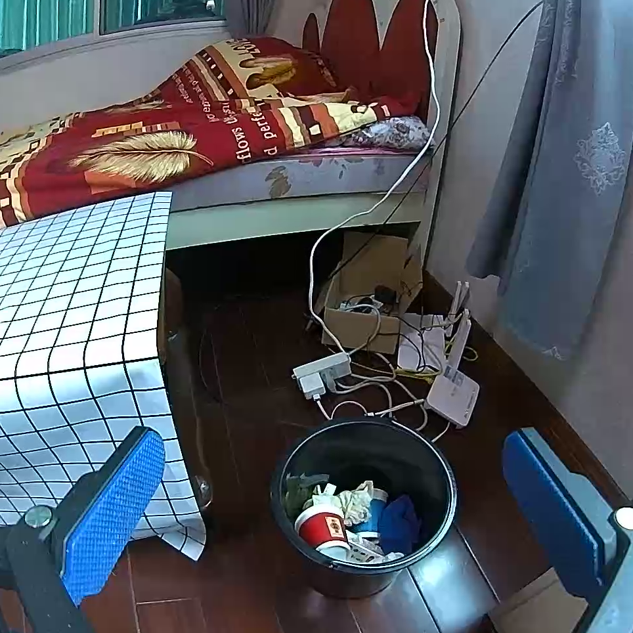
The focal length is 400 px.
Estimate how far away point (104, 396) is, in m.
0.377
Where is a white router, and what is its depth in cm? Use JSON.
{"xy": [454, 396], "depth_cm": 88.1}
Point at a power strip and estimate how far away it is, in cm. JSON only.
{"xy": [322, 373], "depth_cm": 91.3}
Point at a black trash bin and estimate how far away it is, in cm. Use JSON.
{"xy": [365, 567], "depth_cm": 38.2}
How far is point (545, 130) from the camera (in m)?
0.532
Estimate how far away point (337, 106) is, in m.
0.925
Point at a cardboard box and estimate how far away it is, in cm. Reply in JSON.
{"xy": [368, 321], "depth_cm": 100.5}
